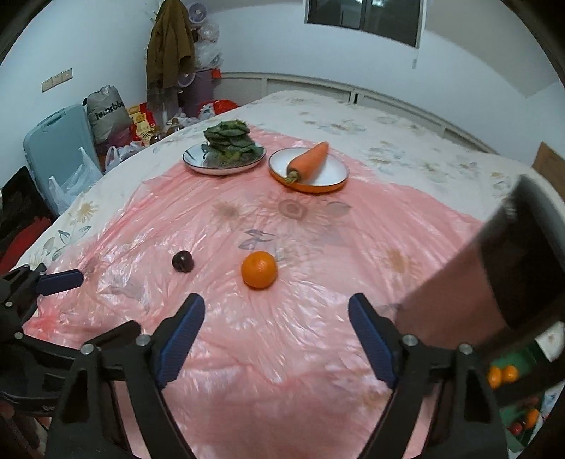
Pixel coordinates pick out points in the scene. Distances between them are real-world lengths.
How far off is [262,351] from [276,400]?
5.5 cm

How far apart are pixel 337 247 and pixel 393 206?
18.5 cm

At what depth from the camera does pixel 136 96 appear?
119.5 centimetres

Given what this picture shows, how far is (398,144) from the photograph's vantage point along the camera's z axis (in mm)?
678

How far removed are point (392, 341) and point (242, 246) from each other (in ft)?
0.807

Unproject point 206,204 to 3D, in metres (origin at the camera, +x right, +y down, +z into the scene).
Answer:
(-0.116, -0.051, 0.340)

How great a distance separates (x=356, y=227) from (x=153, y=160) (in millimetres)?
508

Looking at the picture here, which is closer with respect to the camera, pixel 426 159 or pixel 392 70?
pixel 426 159

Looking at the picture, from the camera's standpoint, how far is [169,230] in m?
0.297

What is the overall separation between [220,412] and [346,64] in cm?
198.8

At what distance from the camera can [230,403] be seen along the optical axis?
15.6 centimetres

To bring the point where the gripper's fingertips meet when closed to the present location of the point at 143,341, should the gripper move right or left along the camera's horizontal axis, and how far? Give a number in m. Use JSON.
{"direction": "left", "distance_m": 0.055}

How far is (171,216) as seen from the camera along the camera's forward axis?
31.6 centimetres

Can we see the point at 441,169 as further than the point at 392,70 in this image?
No

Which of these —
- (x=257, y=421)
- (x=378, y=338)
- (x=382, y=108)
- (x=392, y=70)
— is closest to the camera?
(x=378, y=338)

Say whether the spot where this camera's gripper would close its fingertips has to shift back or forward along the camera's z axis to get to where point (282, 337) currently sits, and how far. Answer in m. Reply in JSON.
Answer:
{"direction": "forward", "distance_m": 0.083}

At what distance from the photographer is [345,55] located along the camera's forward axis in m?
1.202

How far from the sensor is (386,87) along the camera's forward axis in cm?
126.5

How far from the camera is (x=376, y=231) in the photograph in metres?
0.336

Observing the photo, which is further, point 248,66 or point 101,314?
point 248,66

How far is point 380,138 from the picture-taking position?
0.688 m

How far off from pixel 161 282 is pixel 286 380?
0.623 ft

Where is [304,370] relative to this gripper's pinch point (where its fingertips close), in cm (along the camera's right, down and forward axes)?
(2.7, 9.8, 5.7)

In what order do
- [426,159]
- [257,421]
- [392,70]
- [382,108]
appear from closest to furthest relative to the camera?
[257,421] < [426,159] < [392,70] < [382,108]

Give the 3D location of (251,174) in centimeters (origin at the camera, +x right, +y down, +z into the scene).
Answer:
(-5.1, -12.6, 42.9)

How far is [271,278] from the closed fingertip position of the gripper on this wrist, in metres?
0.124

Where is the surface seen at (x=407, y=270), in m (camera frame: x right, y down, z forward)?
(0.200, 0.052, 0.289)
